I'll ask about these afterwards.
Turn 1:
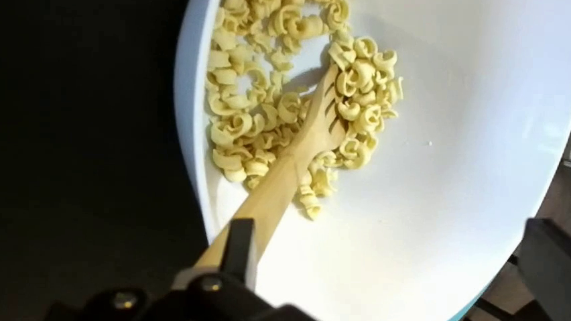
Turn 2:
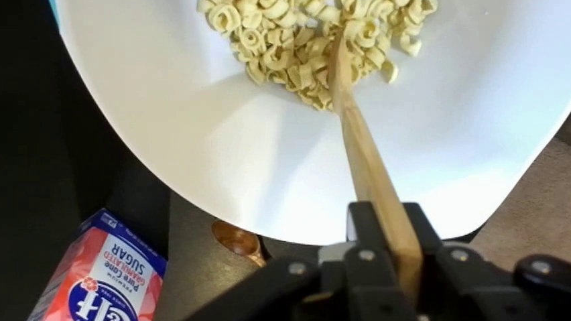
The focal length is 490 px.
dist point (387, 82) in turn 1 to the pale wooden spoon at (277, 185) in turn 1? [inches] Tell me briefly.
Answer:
~7.6in
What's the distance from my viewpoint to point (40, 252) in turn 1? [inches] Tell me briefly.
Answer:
Looks like 12.5in.
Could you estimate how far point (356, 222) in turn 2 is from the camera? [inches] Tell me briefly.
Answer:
Around 5.8in.
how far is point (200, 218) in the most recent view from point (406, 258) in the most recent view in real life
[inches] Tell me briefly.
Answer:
Estimated: 16.4in.
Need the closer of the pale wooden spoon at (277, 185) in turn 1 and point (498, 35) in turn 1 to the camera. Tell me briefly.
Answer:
Should be the pale wooden spoon at (277, 185) in turn 1.
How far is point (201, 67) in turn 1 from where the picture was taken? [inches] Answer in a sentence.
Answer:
I'd say 6.8in.
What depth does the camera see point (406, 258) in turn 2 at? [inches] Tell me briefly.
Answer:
Looks like 5.2in.
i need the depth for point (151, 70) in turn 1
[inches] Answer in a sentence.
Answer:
I'd estimate 13.0in.
